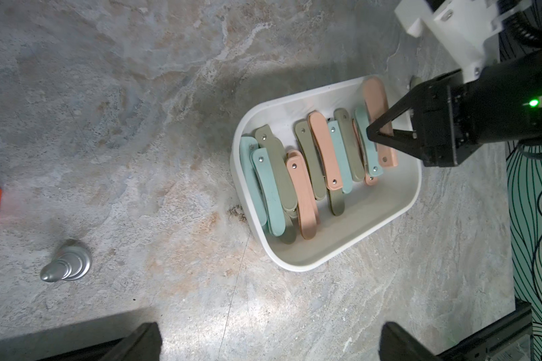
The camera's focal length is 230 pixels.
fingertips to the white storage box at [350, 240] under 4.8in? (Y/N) N
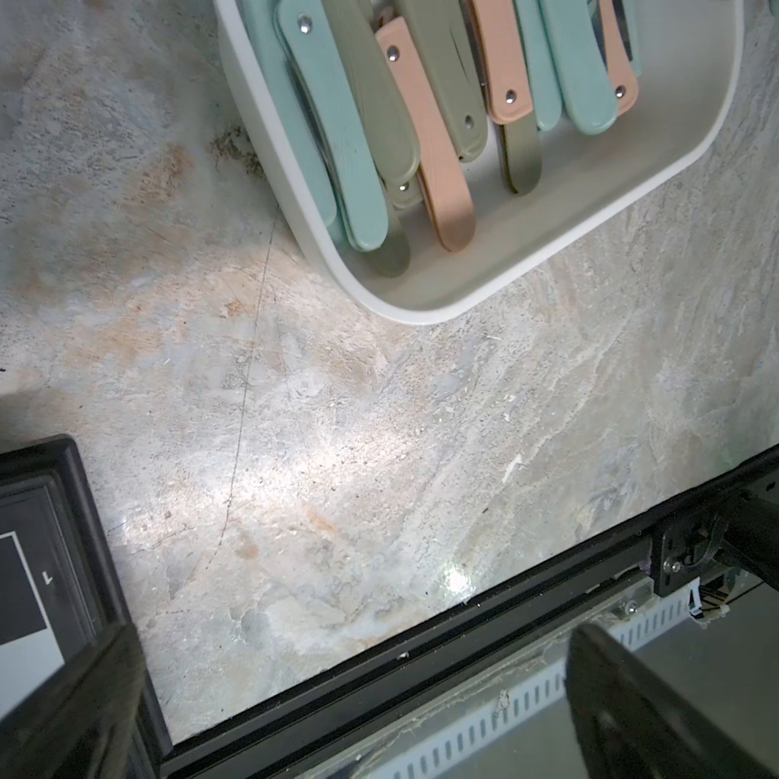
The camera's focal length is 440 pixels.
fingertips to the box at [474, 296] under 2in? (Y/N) N
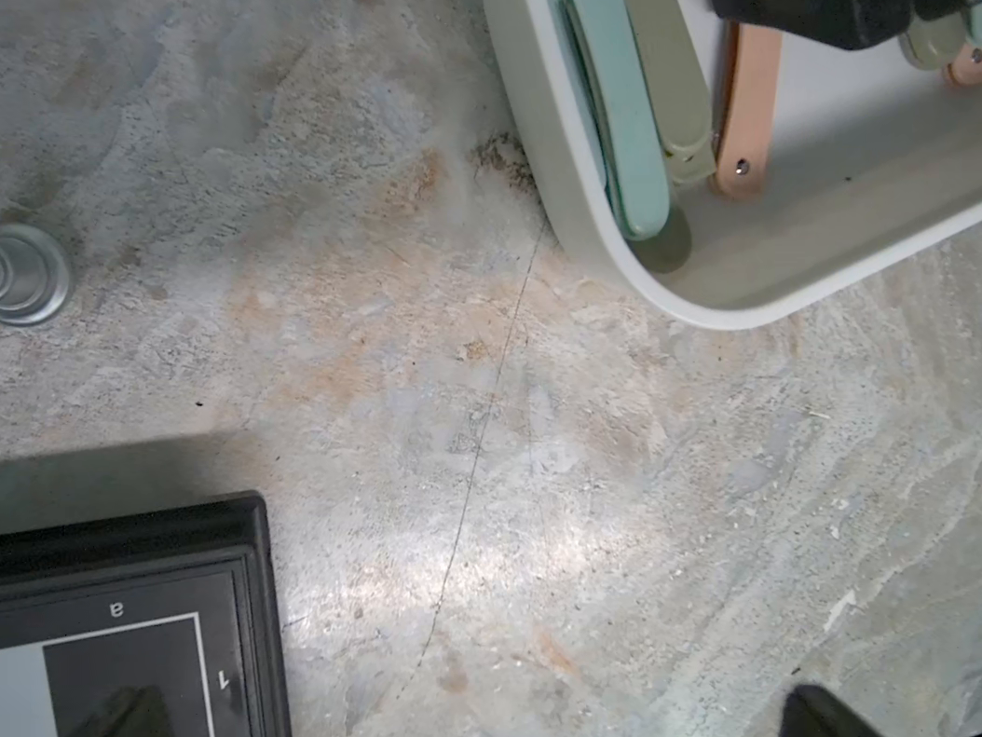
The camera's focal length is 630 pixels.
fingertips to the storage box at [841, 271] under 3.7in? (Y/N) N
